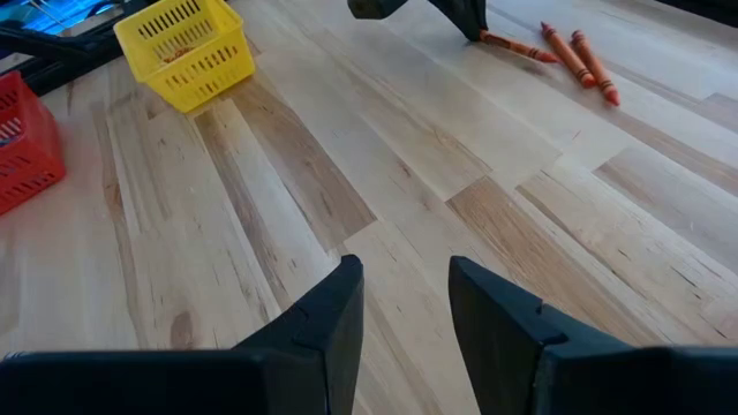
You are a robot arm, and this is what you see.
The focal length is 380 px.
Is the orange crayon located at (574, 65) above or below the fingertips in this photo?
above
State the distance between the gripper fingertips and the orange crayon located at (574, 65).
roughly 28.3 cm
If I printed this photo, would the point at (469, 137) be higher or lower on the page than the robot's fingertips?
higher
